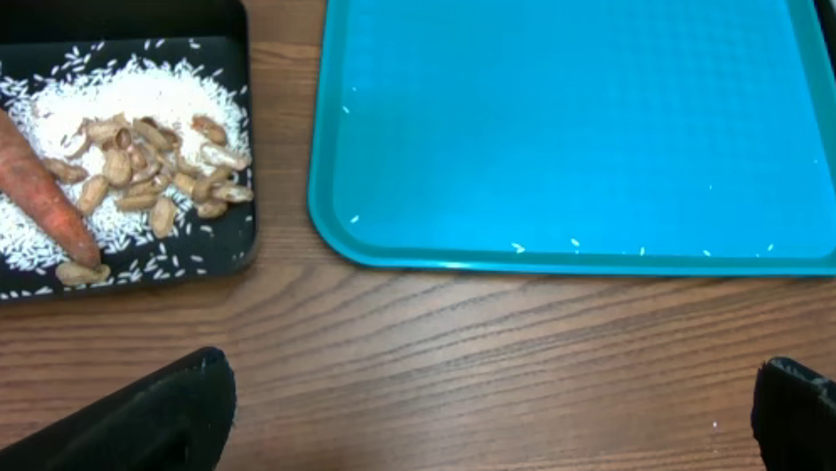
- fingertip plane to the black tray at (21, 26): 10.7 in
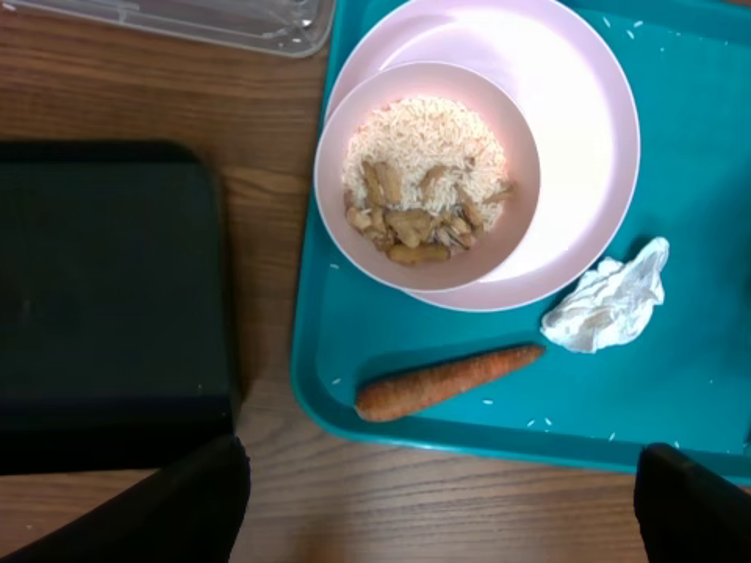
- fingertip plane to the carrot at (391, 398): 7.3 in
